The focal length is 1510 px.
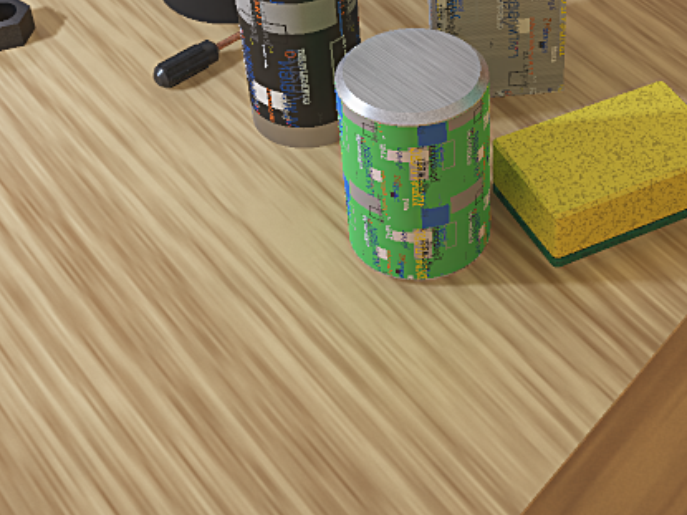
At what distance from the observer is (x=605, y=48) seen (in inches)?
35.39

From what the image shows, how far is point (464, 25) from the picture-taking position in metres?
0.835

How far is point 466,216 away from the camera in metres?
0.745

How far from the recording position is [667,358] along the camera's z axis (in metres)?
0.404

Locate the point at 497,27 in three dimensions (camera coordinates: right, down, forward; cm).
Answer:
(8.6, -12.9, 83.7)

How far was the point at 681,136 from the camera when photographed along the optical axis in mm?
780

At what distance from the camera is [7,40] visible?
0.932m

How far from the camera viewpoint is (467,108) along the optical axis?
0.700 meters

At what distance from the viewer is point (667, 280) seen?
2.487 feet

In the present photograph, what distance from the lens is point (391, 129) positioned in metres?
0.699
